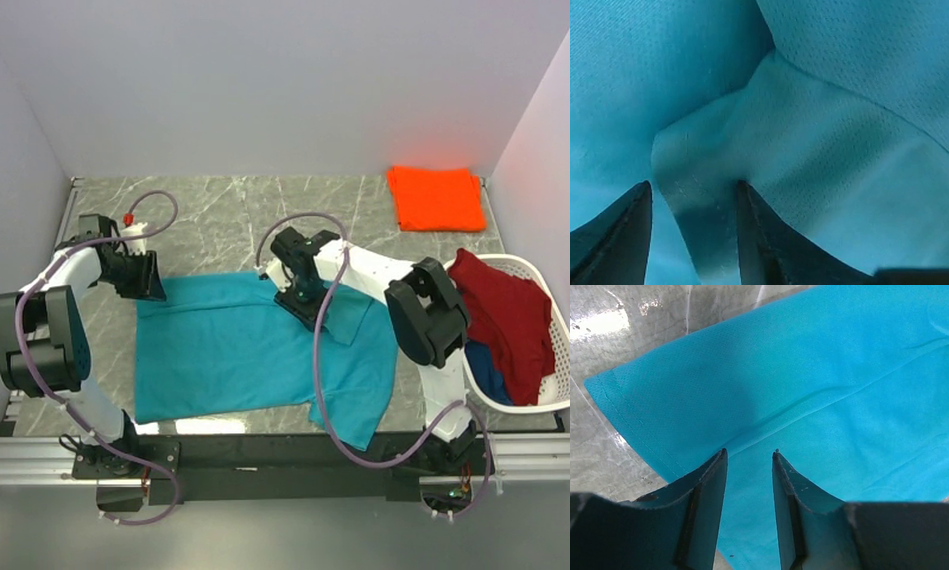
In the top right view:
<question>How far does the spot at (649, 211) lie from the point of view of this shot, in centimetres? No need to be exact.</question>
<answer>14cm</answer>
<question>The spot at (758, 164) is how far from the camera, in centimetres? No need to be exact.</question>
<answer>14cm</answer>
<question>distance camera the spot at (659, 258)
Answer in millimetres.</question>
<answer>195mm</answer>
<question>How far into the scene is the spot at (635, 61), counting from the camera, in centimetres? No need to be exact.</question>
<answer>12cm</answer>
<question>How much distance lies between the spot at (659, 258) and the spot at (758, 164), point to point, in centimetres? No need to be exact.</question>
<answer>8cm</answer>
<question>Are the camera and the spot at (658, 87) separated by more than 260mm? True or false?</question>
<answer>false</answer>
